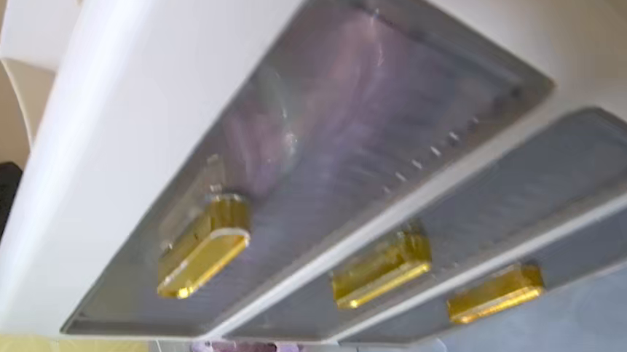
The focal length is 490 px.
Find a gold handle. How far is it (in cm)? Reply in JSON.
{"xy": [213, 240], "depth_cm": 13.7}
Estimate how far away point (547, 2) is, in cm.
9.6
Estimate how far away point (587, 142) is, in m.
0.133
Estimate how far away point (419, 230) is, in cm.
16.8
